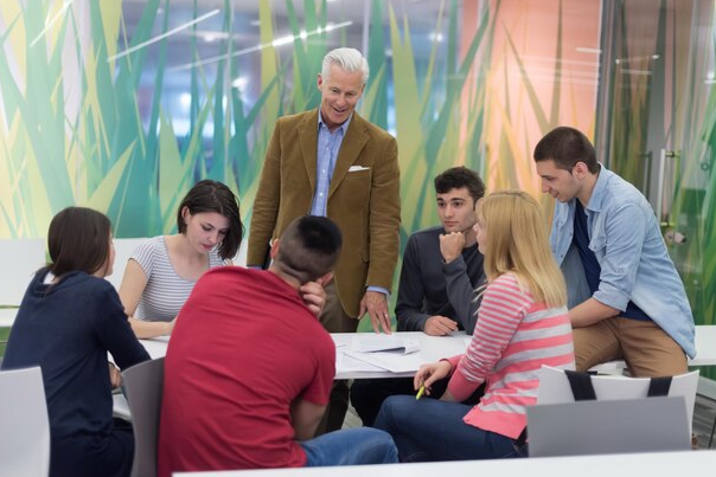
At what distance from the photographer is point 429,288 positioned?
12.6ft

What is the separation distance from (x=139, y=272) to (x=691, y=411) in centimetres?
196

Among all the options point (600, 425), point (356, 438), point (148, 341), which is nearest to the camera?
point (600, 425)

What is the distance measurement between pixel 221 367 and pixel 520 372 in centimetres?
101

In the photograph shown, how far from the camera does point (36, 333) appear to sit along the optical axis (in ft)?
7.91

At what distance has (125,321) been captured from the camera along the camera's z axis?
2469 millimetres

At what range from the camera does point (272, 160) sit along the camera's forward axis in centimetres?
393

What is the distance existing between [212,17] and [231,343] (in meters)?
3.51

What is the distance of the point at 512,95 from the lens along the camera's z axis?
5.79 m

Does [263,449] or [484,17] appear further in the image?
[484,17]

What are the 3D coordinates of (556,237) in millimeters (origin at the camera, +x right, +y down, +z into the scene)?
(816, -5, 3629)

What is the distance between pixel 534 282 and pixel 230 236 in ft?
4.17

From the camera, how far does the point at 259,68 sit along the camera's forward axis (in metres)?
5.33

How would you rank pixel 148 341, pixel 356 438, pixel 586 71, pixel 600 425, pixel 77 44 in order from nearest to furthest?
1. pixel 600 425
2. pixel 356 438
3. pixel 148 341
4. pixel 77 44
5. pixel 586 71

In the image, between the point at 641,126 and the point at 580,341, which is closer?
the point at 580,341

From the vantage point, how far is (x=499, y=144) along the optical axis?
5789mm

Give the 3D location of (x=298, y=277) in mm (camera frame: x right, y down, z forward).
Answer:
(-155, 101, 2292)

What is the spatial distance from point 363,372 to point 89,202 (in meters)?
2.74

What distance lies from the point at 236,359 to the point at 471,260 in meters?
1.83

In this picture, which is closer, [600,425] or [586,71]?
[600,425]

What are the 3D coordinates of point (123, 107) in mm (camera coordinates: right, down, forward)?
(-1342, -754, 5065)

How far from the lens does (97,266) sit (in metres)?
2.52

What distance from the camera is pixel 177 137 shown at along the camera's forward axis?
520cm
